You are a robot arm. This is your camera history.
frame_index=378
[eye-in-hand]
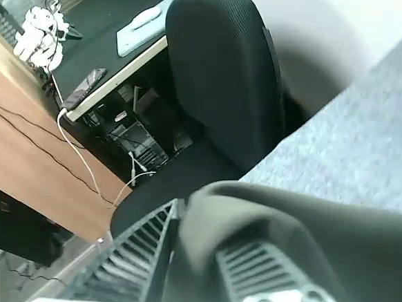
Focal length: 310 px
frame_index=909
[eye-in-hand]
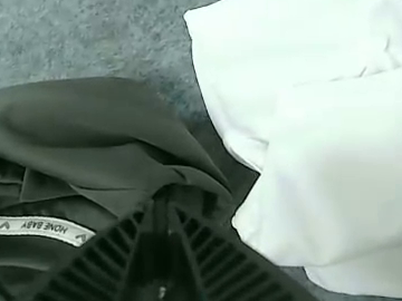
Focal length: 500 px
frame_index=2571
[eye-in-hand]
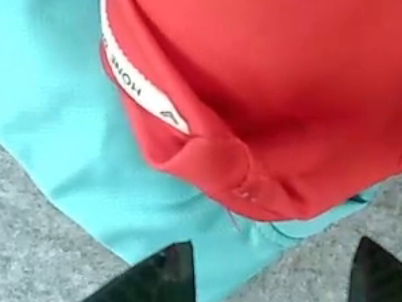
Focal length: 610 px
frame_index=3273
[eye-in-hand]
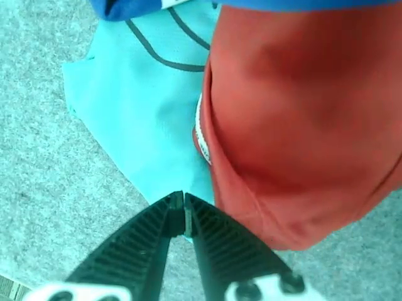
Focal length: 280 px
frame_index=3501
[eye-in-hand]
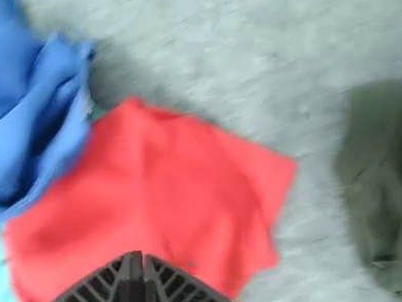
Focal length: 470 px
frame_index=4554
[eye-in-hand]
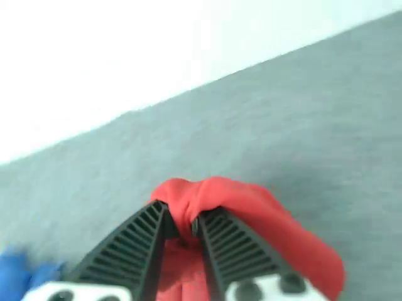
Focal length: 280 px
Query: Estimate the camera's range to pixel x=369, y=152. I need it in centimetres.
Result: 36.8 centimeters
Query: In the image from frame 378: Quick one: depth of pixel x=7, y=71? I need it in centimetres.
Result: 110.1 centimeters
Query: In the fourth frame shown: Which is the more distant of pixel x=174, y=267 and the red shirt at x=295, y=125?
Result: Pixel x=174, y=267
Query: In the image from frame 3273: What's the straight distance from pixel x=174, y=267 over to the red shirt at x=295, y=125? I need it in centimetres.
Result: 15.3 centimeters
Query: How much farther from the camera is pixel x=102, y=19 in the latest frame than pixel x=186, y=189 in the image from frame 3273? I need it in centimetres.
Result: 23.8 centimeters
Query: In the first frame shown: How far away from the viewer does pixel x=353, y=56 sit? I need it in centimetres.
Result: 70.9 centimeters
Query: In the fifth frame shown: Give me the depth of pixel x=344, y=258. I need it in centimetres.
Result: 27.8 centimeters
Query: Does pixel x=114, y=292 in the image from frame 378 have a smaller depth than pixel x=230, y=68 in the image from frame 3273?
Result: Yes
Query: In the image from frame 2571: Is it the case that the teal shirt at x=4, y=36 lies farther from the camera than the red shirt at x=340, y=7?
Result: Yes
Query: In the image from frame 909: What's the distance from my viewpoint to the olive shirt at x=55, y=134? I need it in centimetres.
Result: 21.2 centimeters
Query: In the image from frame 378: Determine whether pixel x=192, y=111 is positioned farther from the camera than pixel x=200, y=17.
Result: Yes
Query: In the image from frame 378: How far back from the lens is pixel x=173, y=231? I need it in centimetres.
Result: 11.8 centimeters
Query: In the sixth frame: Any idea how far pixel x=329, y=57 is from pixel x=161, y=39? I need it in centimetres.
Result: 27.7 centimeters
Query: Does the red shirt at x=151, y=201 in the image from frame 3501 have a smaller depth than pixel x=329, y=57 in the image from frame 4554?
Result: Yes
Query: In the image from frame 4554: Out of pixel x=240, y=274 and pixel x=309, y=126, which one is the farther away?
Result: Pixel x=309, y=126
